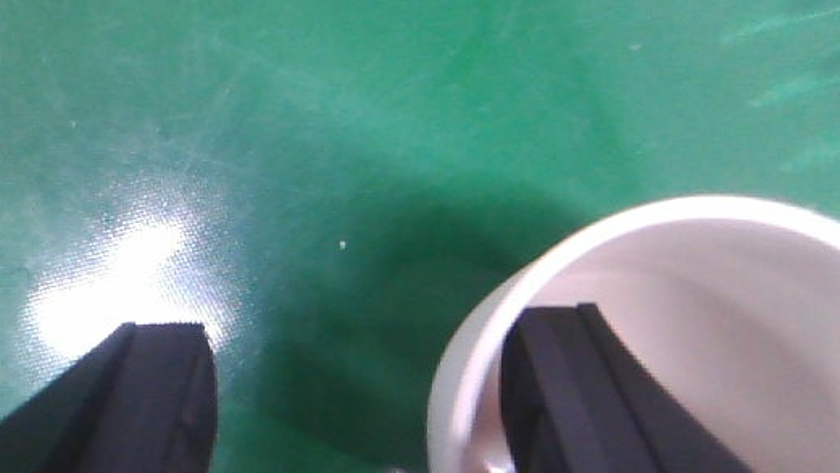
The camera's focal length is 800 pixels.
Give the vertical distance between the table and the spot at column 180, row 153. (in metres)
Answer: approx. 0.000 metres
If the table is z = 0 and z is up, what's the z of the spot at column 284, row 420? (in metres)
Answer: approx. 0.000 metres
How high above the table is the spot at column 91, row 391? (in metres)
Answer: approx. 0.118 metres
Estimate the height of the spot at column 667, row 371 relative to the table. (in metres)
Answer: approx. 0.049 metres
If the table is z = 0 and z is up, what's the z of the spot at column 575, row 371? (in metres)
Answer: approx. 0.116 metres
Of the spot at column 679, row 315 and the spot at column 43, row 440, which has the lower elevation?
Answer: the spot at column 679, row 315
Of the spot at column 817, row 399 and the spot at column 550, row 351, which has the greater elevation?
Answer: the spot at column 550, row 351
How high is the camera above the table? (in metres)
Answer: approx. 0.215 metres
